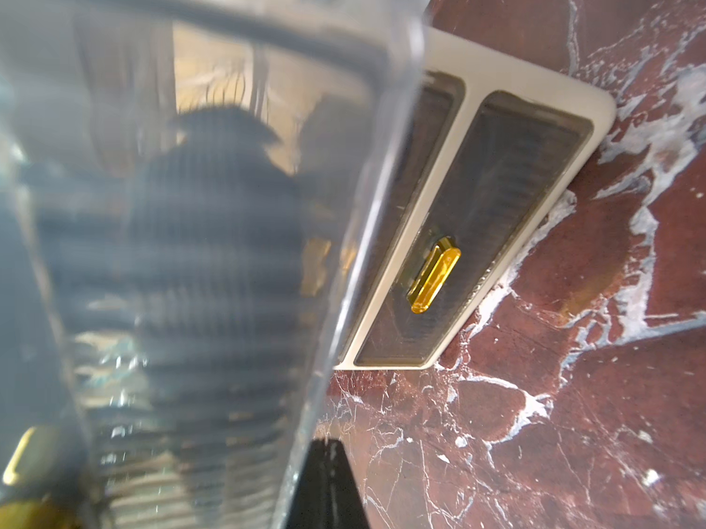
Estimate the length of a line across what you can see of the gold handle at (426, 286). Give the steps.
Real span ~ 5.1 cm
Endpoints: (412, 311), (452, 241)
Span in pixels = sqrt((452 - 412)**2 + (311 - 241)**2) = 81 px
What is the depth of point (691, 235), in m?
0.128
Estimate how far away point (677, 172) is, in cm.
13.4
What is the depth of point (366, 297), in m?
0.201
